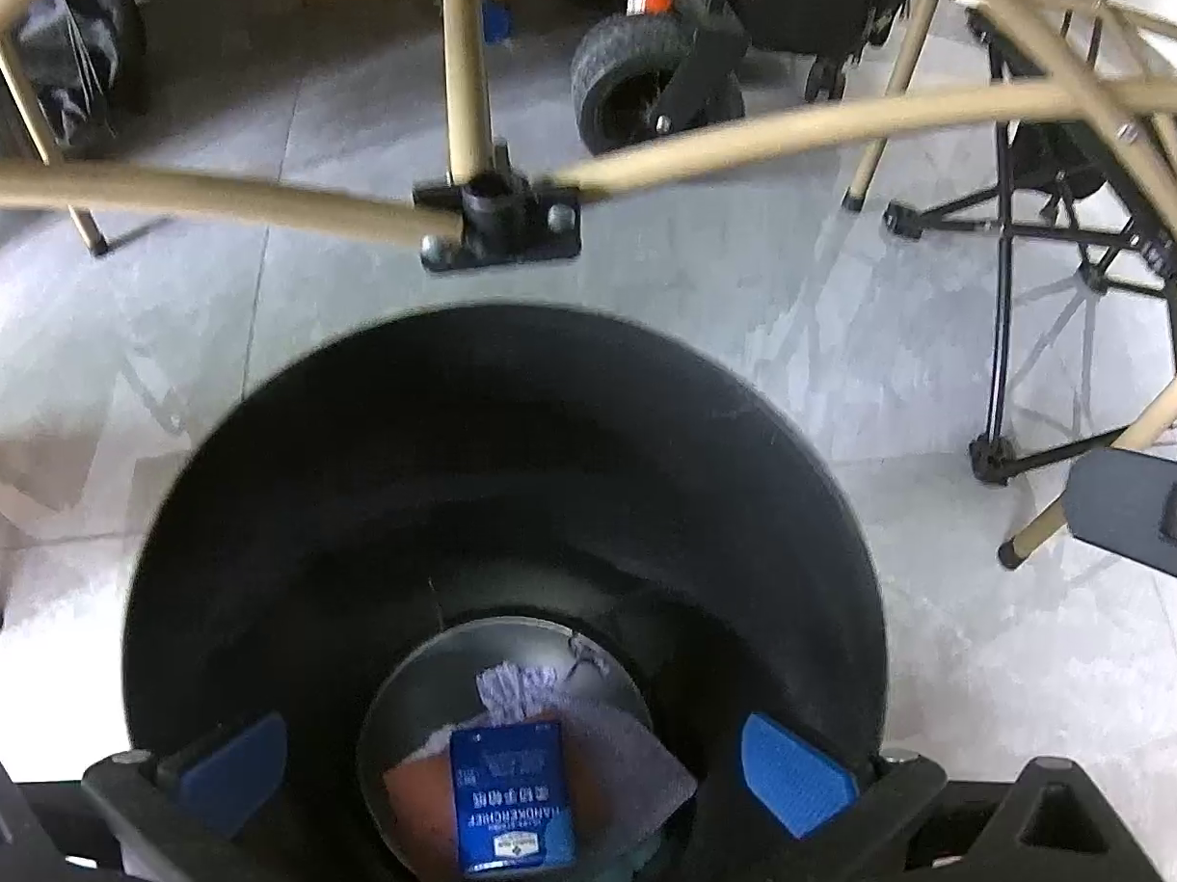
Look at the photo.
Input: Where in the image can you see a blue tissue packet? Not visible? Then just say "NOT_FOUND".
Output: (512, 797)
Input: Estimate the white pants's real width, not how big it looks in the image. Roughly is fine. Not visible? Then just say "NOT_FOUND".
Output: NOT_FOUND
Input: Give a pixel on a black bracket, and its distance along the optical axis in cm. Not visible? Then just say "NOT_FOUND".
Output: (502, 222), 20 centimetres
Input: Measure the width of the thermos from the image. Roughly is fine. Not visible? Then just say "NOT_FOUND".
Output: NOT_FOUND
